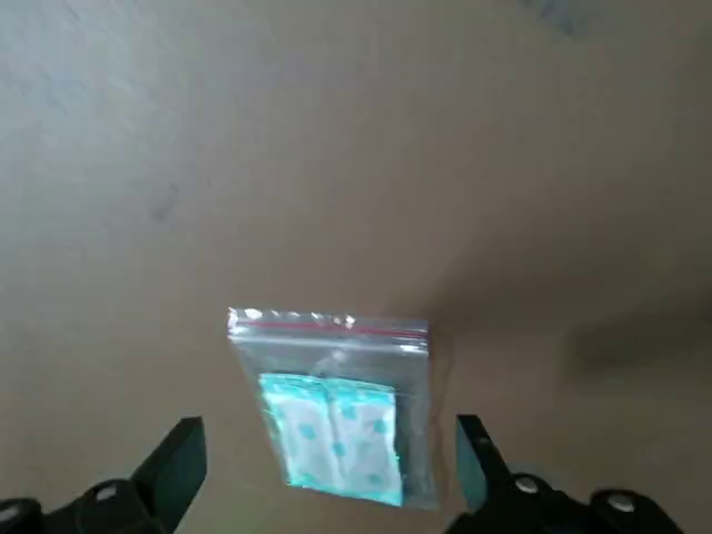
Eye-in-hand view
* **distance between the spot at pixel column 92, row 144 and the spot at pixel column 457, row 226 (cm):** 14.2
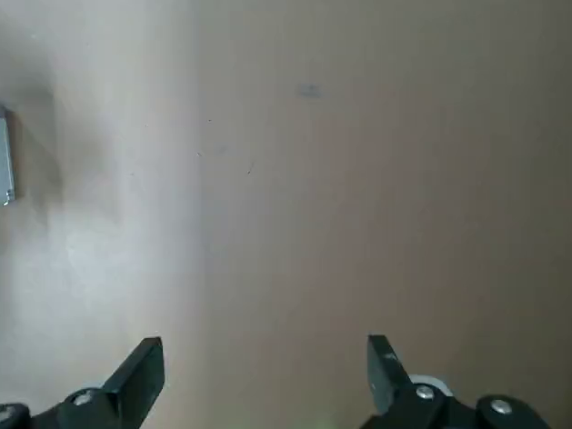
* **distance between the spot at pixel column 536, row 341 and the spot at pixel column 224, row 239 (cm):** 56.5
